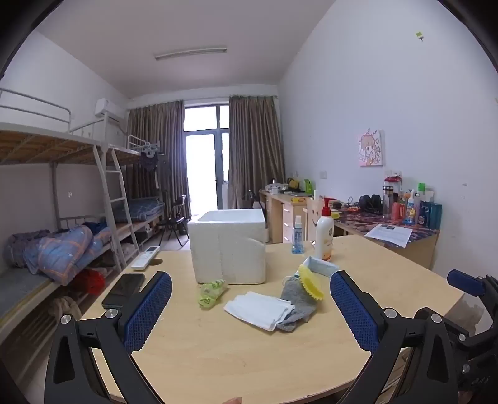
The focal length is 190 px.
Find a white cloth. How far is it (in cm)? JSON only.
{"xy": [263, 312], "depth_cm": 32.3}
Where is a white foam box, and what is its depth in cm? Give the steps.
Location: (227, 240)
Endpoints: (190, 247), (265, 246)
Apparent span = sqrt((265 - 190)**2 + (247 - 246)**2) = 75 px
Real span ~ 17.5 cm
Distance = focal length * real span / apparent span = 190 * 17.5 / 75 = 44.3 cm
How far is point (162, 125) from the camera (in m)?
3.372
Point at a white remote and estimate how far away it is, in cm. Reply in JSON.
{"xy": [140, 263], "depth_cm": 52.9}
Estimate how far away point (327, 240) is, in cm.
51.0
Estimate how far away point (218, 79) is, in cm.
318.4
